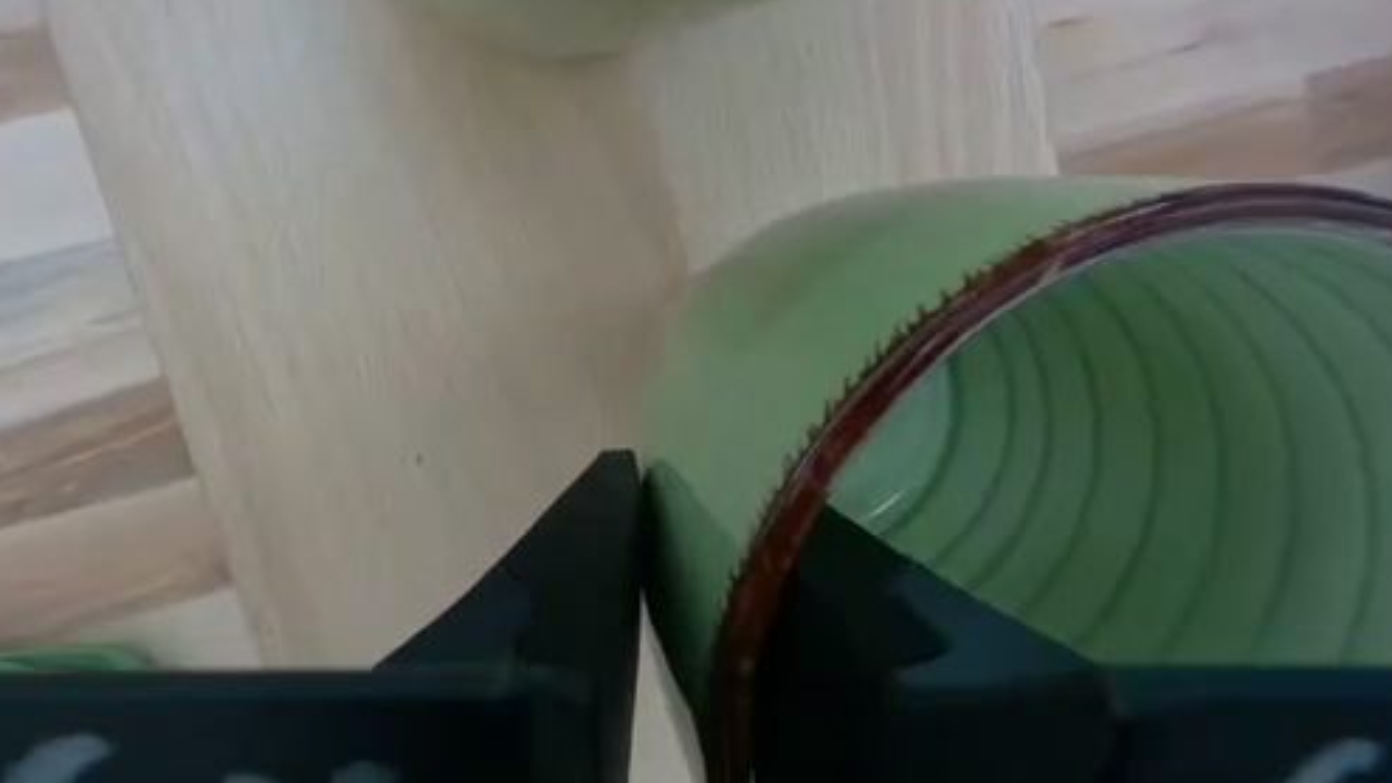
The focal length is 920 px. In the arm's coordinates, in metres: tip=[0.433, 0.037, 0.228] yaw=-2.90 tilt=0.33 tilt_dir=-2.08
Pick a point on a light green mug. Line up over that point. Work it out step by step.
Light green mug: pixel (1027, 463)
Going straight down, the gripper lands at: (538, 375)
Offset right in the picture ~ 0.060 m
Offset up in the picture ~ -0.003 m
Picture right, in the arm's axes = (cos(yaw), sin(yaw)) = (cos(-2.90), sin(-2.90)) = (-0.971, -0.239)
Picture up, in the arm's axes = (-sin(yaw), cos(yaw)) = (0.239, -0.971)
Move = offset right * picture right + offset up * picture up = 0.060 * (-0.971, -0.239) + (-0.003) * (0.239, -0.971) = (-0.059, -0.011) m
Target = tip + move = (0.433, 0.037) + (-0.059, -0.011) = (0.374, 0.026) m
Distance to move = sqrt((-0.059)**2 + (-0.011)**2) = 0.060 m
Lined up to begin with (within 0.02 m)? 0.060 >= 0.02, so no
